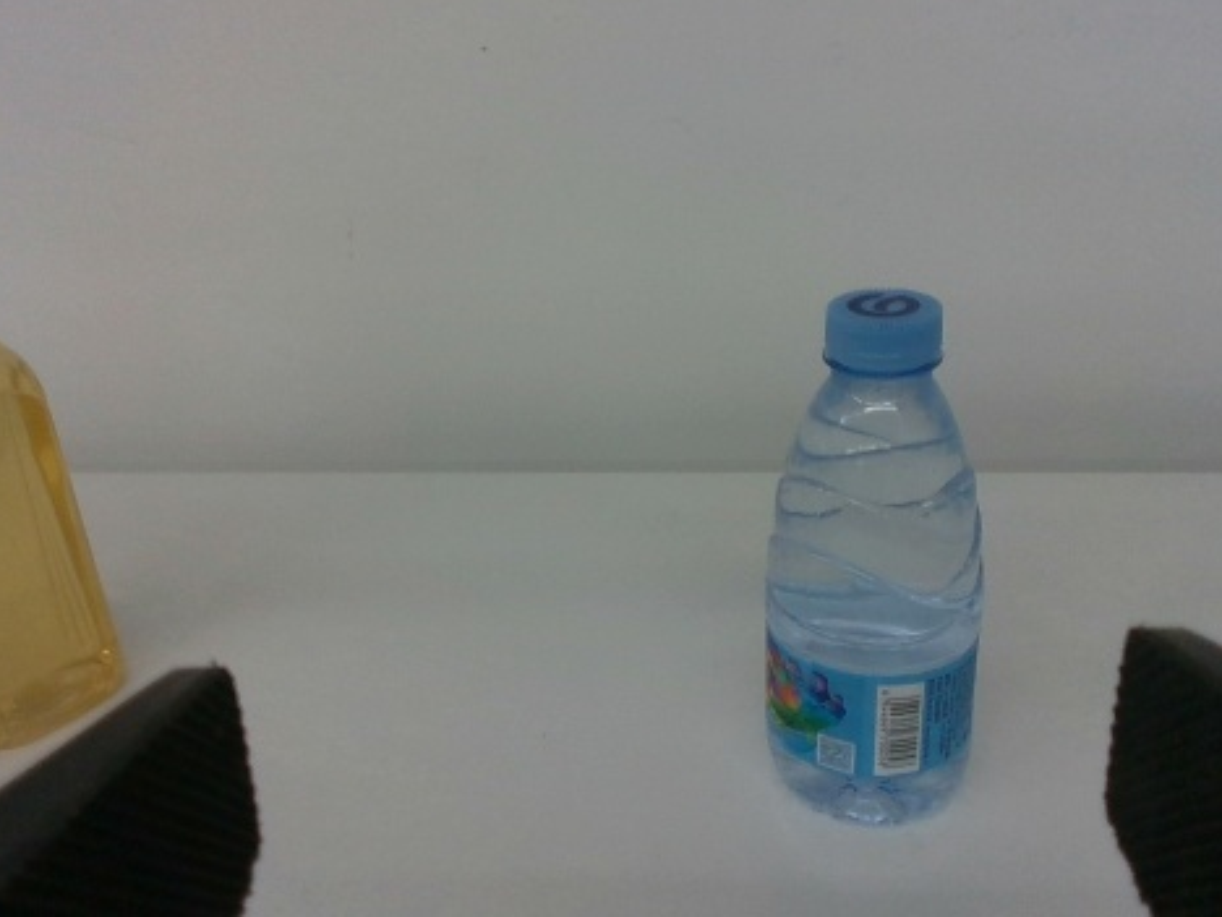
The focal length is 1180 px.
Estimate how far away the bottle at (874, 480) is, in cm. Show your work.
Actual span ≈ 16.4 cm
Endpoints: (874, 291), (874, 824)
Span in pixels = 824 − 291 = 533 px
Depth = focal length × actual span / span in pixels = 1180 × 16.4 / 533 = 36.3 cm
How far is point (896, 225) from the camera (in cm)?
60.4
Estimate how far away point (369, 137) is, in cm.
60.4
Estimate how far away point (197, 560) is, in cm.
54.1
